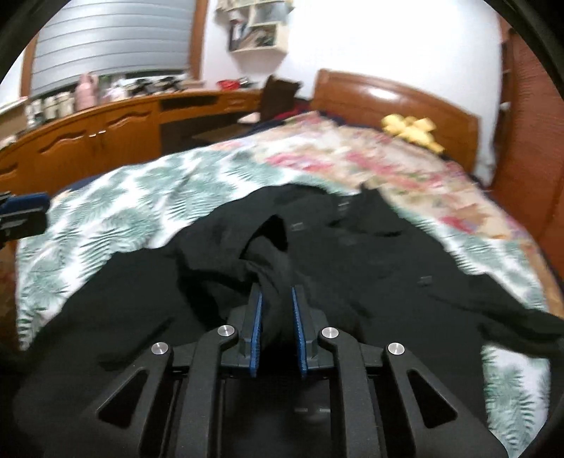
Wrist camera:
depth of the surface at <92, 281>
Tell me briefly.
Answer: The surface at <92, 281> is at a depth of 6 inches.
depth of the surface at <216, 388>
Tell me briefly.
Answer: The surface at <216, 388> is at a depth of 2 inches.
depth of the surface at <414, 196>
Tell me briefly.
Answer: The surface at <414, 196> is at a depth of 23 inches.
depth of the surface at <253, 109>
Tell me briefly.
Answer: The surface at <253, 109> is at a depth of 66 inches.
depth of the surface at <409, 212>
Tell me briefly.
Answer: The surface at <409, 212> is at a depth of 18 inches.
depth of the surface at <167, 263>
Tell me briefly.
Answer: The surface at <167, 263> is at a depth of 9 inches.
